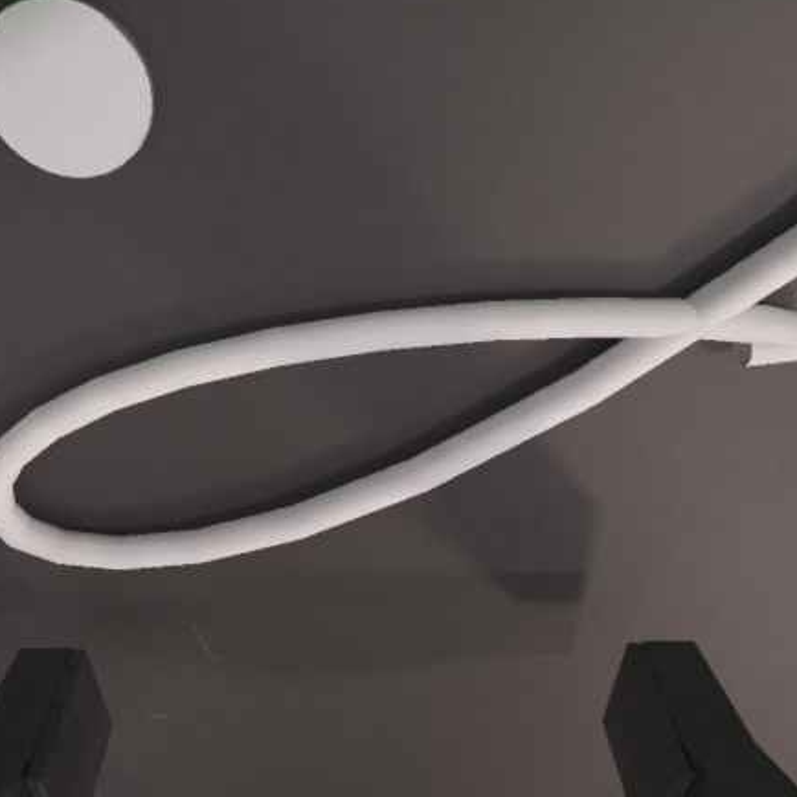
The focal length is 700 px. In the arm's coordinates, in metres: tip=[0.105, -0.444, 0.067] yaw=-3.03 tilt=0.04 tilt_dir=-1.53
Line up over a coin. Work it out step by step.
Coin: at (65, 85)
Going straight down, the gripper lands at: (354, 618)
Gap right in the picture ≈ -0.034 m
Gap up in the picture ≈ 0.099 m
Picture right, in the arm's axes = (cos(yaw), sin(yaw)) = (cos(-3.03), sin(-3.03)) = (-0.994, -0.111)
Picture up, in the arm's axes = (-sin(yaw), cos(yaw)) = (0.111, -0.994)
Move = gap right · picture right + gap up · picture up = -0.034 · (-0.994, -0.111) + 0.099 · (0.111, -0.994) = (0.045, -0.095) m
New position = tip + move = (0.105, -0.444) + (0.045, -0.095) = (0.150, -0.539) m
Distance to move = √(0.045² + (-0.095)²) = 0.105 m
Lined up before the move (within 0.02 m)? 0.105 ≥ 0.02, so no
